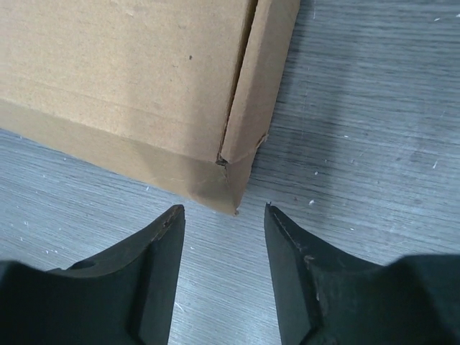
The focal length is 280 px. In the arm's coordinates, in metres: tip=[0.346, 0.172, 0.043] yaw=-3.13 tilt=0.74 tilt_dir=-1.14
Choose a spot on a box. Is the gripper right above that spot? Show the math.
Box: at (157, 91)
Spot straight below the gripper: (223, 208)
Gap right in the image: about -0.014 m
Gap up in the image: about 0.058 m
Image right, in the arm's axes = (cos(yaw), sin(yaw)) = (cos(-3.13), sin(-3.13)) = (-1.000, -0.012)
Image up, in the arm's axes = (-sin(yaw), cos(yaw)) = (0.012, -1.000)
Move = gap right * image right + gap up * image up = -0.014 * (-1.000, -0.012) + 0.058 * (0.012, -1.000) = (0.015, -0.058) m
Target = tip + move = (0.346, 0.172) + (0.015, -0.058) = (0.361, 0.114) m
Length of the move = sqrt(0.015^2 + (-0.058)^2) = 0.060 m
Lined up (within 0.02 m)? 0.060 >= 0.02, so no
